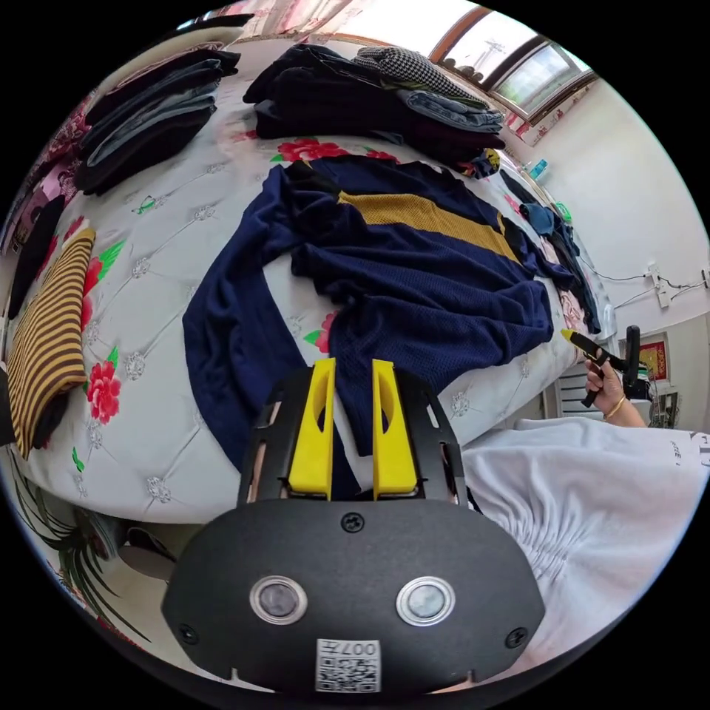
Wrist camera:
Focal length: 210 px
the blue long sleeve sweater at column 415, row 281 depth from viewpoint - 28 cm
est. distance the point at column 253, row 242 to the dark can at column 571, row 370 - Dark can not visible
